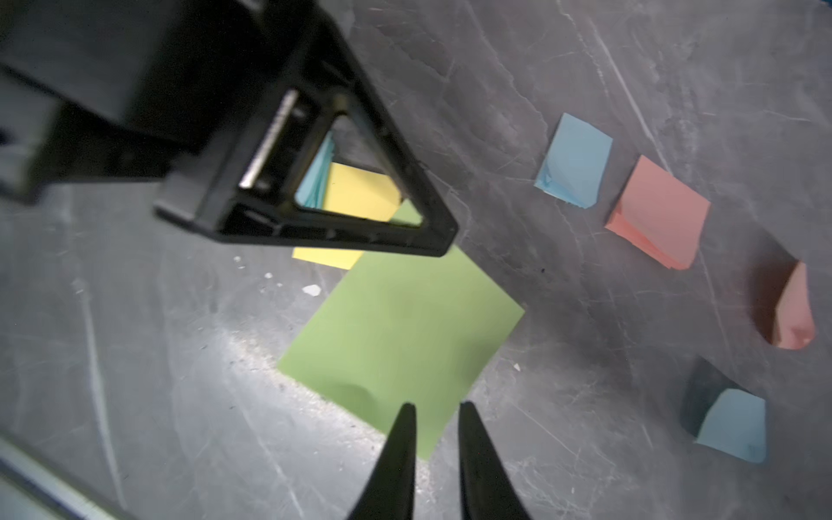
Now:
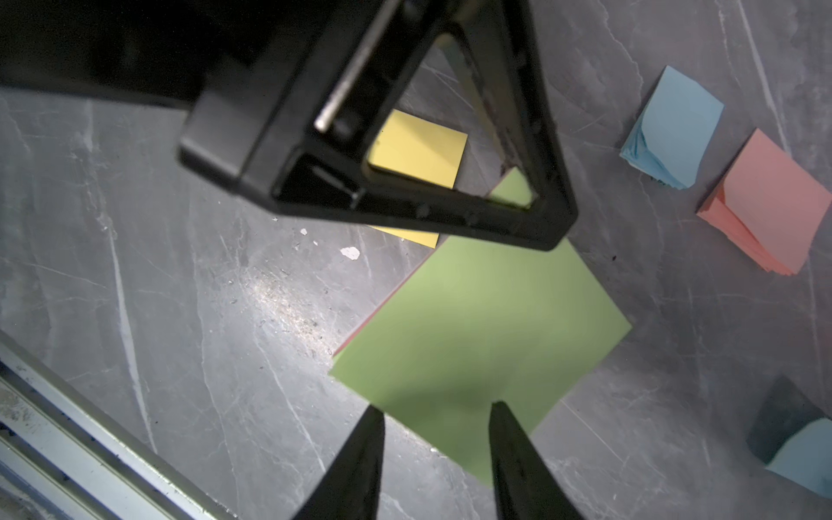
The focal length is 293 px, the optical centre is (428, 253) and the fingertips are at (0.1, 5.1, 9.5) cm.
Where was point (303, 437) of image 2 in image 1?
[274, 472]
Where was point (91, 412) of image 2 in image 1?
[58, 475]
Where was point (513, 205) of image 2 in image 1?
[408, 225]
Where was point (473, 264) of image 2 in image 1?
[387, 276]
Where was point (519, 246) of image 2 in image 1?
[415, 255]
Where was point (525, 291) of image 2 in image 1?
[435, 295]
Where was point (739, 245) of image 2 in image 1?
[642, 249]
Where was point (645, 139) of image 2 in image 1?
[550, 171]
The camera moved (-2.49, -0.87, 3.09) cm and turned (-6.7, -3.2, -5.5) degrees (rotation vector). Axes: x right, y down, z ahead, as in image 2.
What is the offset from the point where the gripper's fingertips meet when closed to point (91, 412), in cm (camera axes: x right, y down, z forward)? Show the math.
Same point in image 1: (58, 475)
Lens distortion: small, but non-square pixels can throw off triangulation
Depth: about 20.5 cm
Right of the camera: about -23.8 cm
Down from the camera: about 10.4 cm
From the fingertips = (right, down, depth) - fingertips = (-23.8, 10.4, 20.5) - (0.1, 5.1, 9.5) = (-23.9, 5.3, 11.0) cm
Would the fingertips close on that exact spot? no
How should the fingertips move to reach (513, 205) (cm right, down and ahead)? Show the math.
Same point in image 1: (408, 225)
Lens distortion: small
With the camera's turn undone = (408, 225) rotated by (6.7, 3.2, 5.5) degrees = (429, 189)
Parallax in x = 429 - 513 = -84 px
Pixels from centre = 429 - 428 = 1 px
Depth = (focal length * move right - pixels from centre * move ahead) / parallax = (293 * (-2.49) - 1 * 3.09) / (-84) = (-729.57 - 3.09) / (-84) = -732.66 / (-84) = 8.7 cm
Right of the camera = (x - centre x) * depth / focal length = (513 - 428) * 8.7 / 293 = 2.5 cm
Down from the camera = (y - centre y) * depth / focal length = (205 - 253) * 8.7 / 293 = -1.4 cm
From the fingertips = (right, down, depth) - fingertips = (2.5, -1.4, 8.7) - (0.1, 5.1, 9.5) = (2.4, -6.5, -0.8) cm
Would the fingertips close on that exact spot? no
